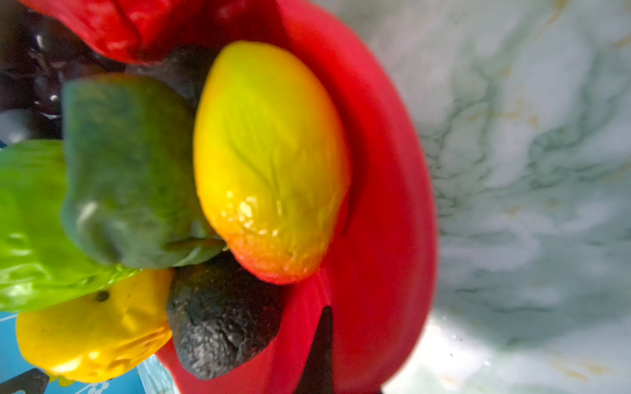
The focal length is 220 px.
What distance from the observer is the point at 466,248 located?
0.272 ft

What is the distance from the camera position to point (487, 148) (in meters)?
0.074

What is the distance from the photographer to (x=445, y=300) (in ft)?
0.298

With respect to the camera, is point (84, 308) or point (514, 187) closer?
point (514, 187)

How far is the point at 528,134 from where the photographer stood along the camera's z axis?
6.8 cm

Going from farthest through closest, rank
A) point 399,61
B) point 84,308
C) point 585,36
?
point 84,308
point 399,61
point 585,36

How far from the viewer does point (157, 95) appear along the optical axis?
68 millimetres

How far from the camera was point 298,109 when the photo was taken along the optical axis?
6.1cm

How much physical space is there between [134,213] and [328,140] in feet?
0.191

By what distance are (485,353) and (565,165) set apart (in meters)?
0.071

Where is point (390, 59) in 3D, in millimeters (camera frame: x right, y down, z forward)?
(22, -47, 85)

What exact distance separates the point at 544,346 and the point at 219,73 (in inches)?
5.24

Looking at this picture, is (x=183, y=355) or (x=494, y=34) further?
(x=183, y=355)

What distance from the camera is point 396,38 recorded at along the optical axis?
0.083m

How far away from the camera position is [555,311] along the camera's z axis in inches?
2.84

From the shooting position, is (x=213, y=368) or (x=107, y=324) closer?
(x=213, y=368)

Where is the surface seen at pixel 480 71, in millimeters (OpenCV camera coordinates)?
(47, -36, 71)

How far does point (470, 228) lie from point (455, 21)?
2.62 inches

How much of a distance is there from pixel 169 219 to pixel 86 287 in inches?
2.63

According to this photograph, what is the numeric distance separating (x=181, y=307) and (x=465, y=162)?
0.441 ft

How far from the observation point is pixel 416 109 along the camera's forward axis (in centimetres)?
8.3

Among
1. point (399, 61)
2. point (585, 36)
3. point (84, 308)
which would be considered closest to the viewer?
point (585, 36)

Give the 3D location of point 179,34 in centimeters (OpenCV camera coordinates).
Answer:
(-5.6, -5.4, 8.1)
